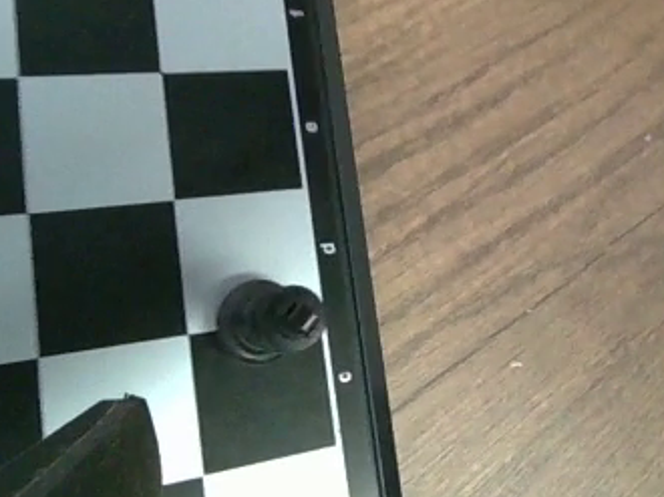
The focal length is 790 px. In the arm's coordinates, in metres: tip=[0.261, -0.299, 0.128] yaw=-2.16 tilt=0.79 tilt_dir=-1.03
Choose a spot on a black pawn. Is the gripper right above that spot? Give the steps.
Black pawn: pixel (270, 320)
Going straight down, the gripper lands at: (262, 406)
Error right in the image ≈ -0.006 m
Error up in the image ≈ 0.018 m
Image right, in the arm's axes = (cos(yaw), sin(yaw)) = (cos(-2.16), sin(-2.16)) = (-0.556, -0.831)
Image up, in the arm's axes = (-sin(yaw), cos(yaw)) = (0.831, -0.556)
Move = error right × image right + error up × image up = -0.006 × (-0.556, -0.831) + 0.018 × (0.831, -0.556) = (0.018, -0.005) m
Goal = tip + move = (0.261, -0.299) + (0.018, -0.005) = (0.279, -0.304) m
Length of the move = √(0.018² + (-0.005)²) = 0.019 m
Lined up (within 0.02 m)? 0.019 < 0.02, so yes
